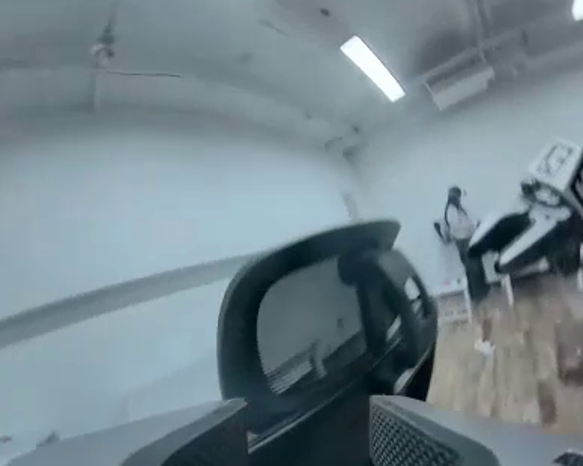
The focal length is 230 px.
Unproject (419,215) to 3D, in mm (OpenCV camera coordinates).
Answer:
(2067, -352, 3441)

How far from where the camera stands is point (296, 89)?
269.8 centimetres

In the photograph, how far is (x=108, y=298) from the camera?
1247mm

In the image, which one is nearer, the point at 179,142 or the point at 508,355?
the point at 508,355

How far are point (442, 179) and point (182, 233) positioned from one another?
357.4 cm

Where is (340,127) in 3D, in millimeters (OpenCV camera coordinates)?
(706, -1610, 3360)

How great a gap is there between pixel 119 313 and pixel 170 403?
73.0cm

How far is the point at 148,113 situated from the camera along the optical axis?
1858mm

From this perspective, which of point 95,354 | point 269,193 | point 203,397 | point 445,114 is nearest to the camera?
point 95,354

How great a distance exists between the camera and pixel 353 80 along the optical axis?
2753 mm

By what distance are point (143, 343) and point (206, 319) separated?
1.666 ft

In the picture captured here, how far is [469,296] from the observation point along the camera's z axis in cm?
207.7

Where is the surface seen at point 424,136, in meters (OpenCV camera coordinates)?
(2.059, -1.632, 3.310)

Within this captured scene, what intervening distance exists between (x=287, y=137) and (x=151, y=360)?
2.985m

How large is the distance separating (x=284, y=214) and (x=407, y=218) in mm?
2252

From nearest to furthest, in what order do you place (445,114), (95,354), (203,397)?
(95,354), (203,397), (445,114)

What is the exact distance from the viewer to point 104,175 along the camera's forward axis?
4.712 ft

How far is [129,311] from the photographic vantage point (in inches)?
51.33

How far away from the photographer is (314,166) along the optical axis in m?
3.325

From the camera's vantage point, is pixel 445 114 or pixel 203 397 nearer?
pixel 203 397

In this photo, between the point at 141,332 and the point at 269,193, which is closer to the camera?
the point at 141,332

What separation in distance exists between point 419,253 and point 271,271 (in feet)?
12.765

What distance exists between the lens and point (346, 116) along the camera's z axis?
3445mm
